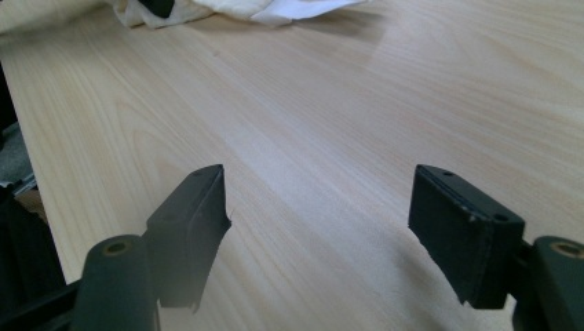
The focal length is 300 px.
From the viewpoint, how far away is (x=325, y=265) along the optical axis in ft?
0.41

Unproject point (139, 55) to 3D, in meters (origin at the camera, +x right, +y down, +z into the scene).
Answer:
(-0.128, -0.092, 0.250)

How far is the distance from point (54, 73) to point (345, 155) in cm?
28.1

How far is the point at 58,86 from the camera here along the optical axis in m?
0.26

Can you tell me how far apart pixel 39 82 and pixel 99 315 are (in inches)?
12.30

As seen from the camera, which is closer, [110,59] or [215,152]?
[215,152]

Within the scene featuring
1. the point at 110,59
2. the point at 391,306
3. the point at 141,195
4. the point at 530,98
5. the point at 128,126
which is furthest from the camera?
the point at 110,59

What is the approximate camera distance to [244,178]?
0.16m

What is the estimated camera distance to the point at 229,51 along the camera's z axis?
22.3 centimetres

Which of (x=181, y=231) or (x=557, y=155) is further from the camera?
(x=557, y=155)

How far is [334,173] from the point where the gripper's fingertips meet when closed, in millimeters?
37

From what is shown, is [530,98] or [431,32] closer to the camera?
[530,98]

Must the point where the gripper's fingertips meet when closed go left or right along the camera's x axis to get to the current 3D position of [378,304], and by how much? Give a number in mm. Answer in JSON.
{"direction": "right", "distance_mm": 24}

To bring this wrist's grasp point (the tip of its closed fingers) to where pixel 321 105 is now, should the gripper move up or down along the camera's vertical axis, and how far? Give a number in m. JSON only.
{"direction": "up", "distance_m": 0.041}

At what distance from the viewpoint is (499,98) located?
0.15 meters

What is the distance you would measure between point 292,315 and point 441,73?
14.6 centimetres

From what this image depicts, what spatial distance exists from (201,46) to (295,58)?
3.32 inches

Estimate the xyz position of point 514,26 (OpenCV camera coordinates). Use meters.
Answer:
(0.129, -0.080, 0.171)

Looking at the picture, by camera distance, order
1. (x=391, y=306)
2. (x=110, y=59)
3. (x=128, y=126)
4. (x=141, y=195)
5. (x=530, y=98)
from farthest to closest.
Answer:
(x=110, y=59) → (x=128, y=126) → (x=141, y=195) → (x=530, y=98) → (x=391, y=306)

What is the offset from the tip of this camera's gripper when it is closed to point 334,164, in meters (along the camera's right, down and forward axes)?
(0.012, -0.007, 0.037)

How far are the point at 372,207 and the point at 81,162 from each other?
18.6cm

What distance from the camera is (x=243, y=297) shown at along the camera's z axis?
0.12m

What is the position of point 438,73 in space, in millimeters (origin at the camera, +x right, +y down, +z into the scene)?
(82, -51, 166)

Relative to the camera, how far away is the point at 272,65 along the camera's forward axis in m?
0.20

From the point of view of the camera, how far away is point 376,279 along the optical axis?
11.7cm

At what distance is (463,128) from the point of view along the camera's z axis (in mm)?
144
